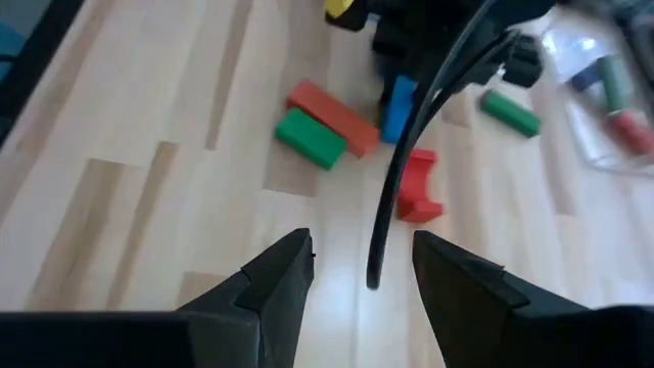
Suppose the green bar at 309,138 gets towed away from the red arch. Which side of the green bar at 309,138 is at the front, left or right?
left
If this image were projected onto a thin screen and watched from in front of the screen, would the green bar at 309,138 appear to the left or right of the red arch?
left
